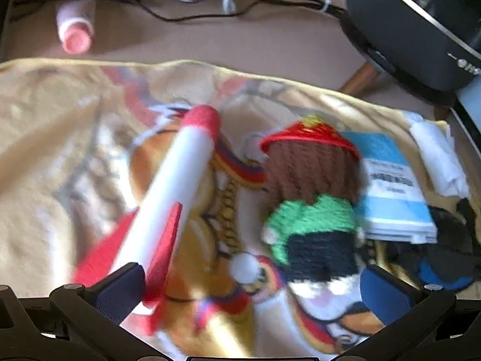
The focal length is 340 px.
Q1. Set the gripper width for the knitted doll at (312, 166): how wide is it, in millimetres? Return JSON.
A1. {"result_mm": 57}

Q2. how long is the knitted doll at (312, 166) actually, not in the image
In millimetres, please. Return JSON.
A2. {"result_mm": 130}

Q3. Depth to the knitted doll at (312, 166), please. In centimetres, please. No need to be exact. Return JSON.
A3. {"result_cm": 22}

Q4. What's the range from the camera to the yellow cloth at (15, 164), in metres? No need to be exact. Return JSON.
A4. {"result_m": 0.20}

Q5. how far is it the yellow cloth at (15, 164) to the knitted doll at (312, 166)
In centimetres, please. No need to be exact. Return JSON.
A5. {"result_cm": 21}

